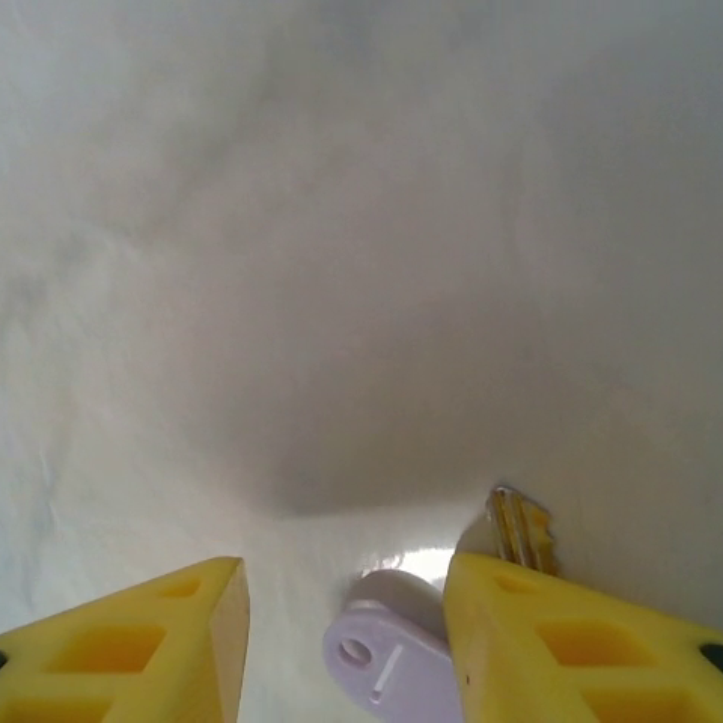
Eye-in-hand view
Operator: What lateral offset do the fingertips have to make up to be aligned with the key at pixel (387, 660)?
Robot: Looks like 0.3 inches right.
Operator: How far does the key at pixel (387, 660) lie from the point of view of this shot?
Robot: Its depth is about 3.9 inches.
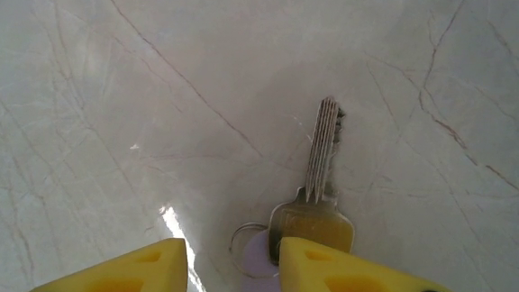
Operator: What lateral offset do the fingertips have to make up to be aligned with the key at pixel (321, 177)?
Robot: Looks like 1.1 inches right.
Operator: How far does the key at pixel (321, 177) lie from the point of view of this shot?
Robot: Its depth is about 4.2 inches.
